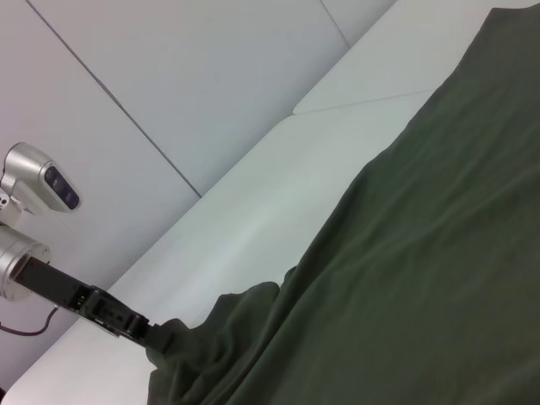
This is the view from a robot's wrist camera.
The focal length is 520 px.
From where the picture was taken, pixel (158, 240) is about eighty centimetres away.
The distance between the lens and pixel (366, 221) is forty-five centimetres.
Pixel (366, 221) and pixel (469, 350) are eighteen centimetres apart.
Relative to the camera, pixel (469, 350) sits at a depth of twenty-nine centimetres.
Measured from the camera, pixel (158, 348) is forty-four centimetres away.
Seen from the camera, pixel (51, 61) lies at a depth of seventy-three centimetres.
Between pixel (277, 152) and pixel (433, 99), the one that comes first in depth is pixel (433, 99).
